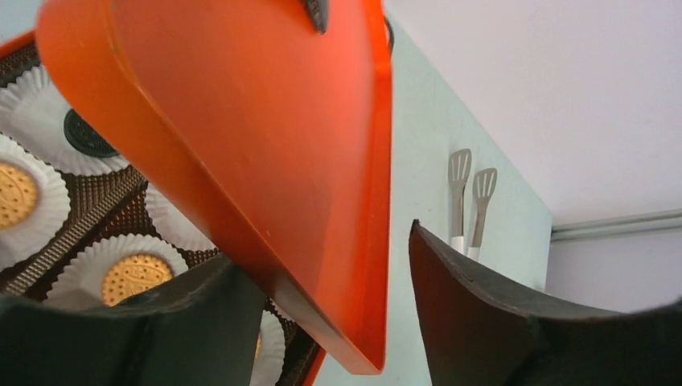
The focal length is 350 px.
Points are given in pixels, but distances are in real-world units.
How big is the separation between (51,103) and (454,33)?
53.1 cm

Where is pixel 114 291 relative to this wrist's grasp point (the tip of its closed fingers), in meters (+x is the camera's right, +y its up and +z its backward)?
(-0.168, -0.056, -0.104)

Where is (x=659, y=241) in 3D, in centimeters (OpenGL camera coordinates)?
(59.4, -9.1, -64.5)

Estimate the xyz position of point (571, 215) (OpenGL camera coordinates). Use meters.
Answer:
(0.500, -0.050, -0.755)

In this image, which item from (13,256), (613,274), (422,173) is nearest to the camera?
(13,256)

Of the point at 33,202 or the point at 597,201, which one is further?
the point at 597,201

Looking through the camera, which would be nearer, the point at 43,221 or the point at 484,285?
the point at 484,285

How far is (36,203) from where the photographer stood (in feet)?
0.786

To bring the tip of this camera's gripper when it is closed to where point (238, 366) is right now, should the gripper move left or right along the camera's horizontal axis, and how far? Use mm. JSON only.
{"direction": "left", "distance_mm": 30}

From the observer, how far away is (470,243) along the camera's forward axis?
560 mm

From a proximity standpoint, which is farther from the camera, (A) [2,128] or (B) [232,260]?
(A) [2,128]

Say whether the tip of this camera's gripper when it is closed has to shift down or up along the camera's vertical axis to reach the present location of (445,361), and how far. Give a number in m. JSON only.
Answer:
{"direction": "down", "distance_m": 0.031}

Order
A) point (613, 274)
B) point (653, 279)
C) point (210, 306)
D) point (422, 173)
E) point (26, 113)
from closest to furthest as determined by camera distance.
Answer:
point (210, 306) < point (26, 113) < point (422, 173) < point (653, 279) < point (613, 274)

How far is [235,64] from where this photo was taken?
108 millimetres

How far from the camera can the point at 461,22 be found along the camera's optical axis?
53.7cm

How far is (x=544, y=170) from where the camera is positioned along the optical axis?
2.264ft

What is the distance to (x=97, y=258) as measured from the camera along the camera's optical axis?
248 millimetres

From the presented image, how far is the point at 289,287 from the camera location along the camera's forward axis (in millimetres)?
105

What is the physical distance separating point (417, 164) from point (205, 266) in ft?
1.504

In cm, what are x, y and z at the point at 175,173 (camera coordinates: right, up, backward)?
(-3.4, 0.4, -7.0)

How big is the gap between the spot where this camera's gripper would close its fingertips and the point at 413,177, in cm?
38.2

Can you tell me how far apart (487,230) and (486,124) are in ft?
0.683

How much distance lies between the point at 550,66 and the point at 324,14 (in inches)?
19.56

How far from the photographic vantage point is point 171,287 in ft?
0.274

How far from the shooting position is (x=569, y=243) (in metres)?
0.773

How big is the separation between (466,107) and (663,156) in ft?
1.070

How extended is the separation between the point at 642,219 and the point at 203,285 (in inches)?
33.62
